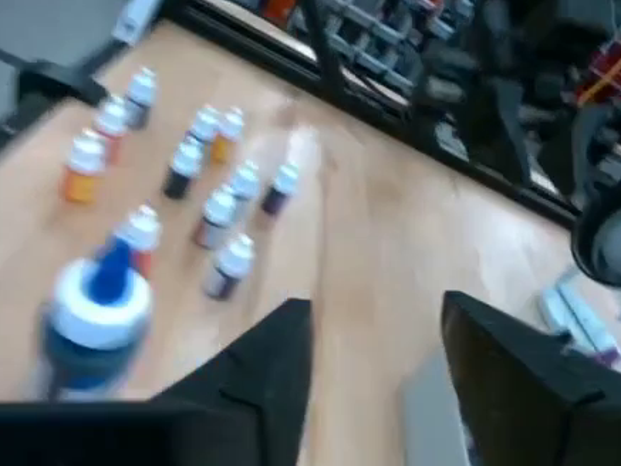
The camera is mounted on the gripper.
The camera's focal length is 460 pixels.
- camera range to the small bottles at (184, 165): 33.1 centimeters
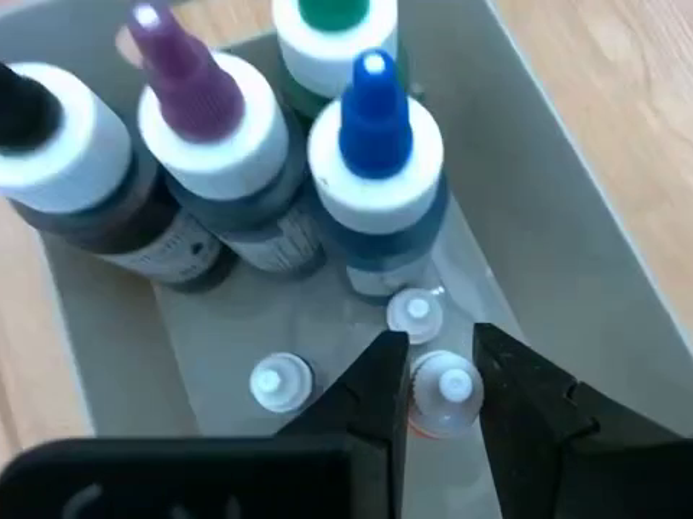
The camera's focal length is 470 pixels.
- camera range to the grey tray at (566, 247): 12.7 centimeters
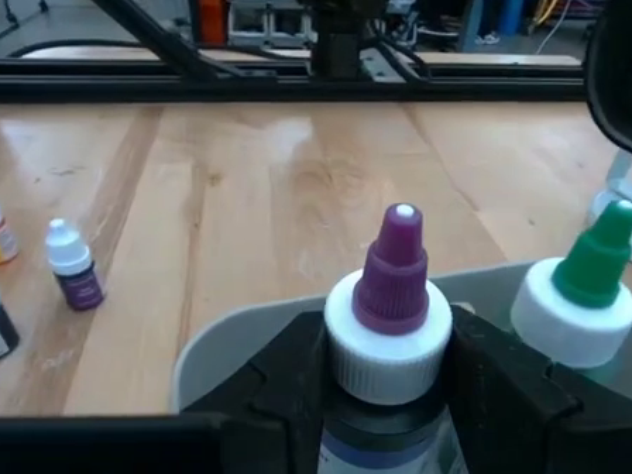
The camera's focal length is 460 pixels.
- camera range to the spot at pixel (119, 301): 24.3 centimeters
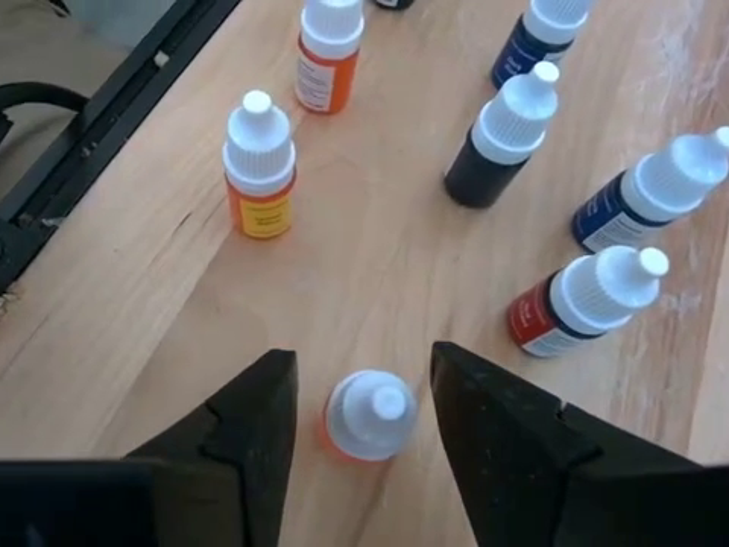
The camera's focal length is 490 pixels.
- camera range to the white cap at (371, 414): 8.9 centimeters
